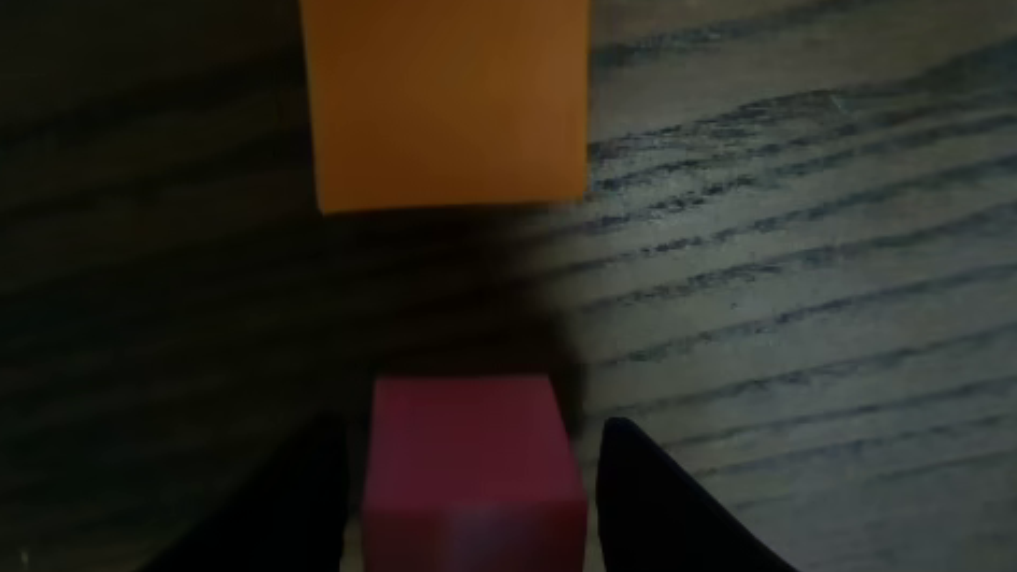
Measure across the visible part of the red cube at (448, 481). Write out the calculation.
Physical size ≈ 2.5 cm
Edge pixels: (366, 481), (581, 481)
Size in the image = 581 - 366 = 215 px
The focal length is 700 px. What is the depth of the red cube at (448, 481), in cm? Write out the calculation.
Depth = focal length × physical size / size in the image = 700 × 2.5 / 215 = 8.1 cm
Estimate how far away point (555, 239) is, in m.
0.097
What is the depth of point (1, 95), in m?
0.086
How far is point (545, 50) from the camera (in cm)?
6.1
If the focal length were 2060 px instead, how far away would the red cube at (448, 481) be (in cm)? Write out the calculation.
Depth = focal length × physical size / size in the image = 2060 × 2.5 / 215 = 24.0 cm
